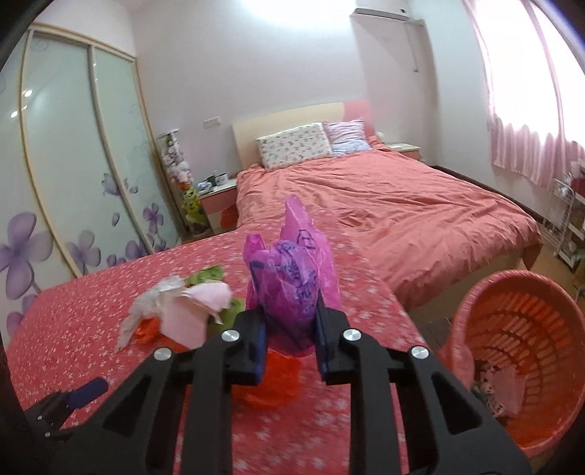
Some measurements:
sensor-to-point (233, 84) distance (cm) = 189
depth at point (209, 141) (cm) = 214
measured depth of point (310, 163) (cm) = 198
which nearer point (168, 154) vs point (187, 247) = point (187, 247)
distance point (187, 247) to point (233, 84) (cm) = 218
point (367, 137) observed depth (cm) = 222
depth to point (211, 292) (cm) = 24
